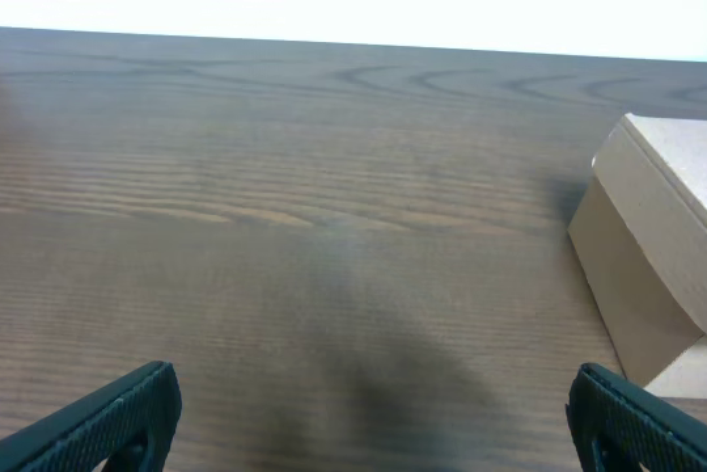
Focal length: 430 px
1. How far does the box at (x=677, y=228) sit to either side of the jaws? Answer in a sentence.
The left-right offset of the box with respect to the end effector is 14.7 centimeters right.
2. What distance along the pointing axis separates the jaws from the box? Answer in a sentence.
The along-axis distance from the fingertips to the box works out to 11.2 centimeters.
